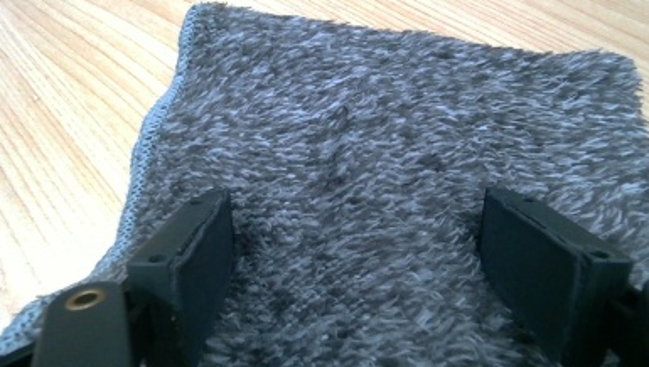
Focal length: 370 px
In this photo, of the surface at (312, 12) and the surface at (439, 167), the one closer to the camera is the surface at (439, 167).
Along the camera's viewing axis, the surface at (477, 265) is 0.091 meters out.
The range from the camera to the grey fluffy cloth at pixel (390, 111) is 0.116 meters.
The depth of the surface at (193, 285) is 0.069 meters.
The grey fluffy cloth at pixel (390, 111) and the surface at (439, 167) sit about 0.025 meters from each other.
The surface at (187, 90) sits 0.125 meters from the camera.
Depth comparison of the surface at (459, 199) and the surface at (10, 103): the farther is the surface at (10, 103).
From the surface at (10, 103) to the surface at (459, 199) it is 0.164 meters.
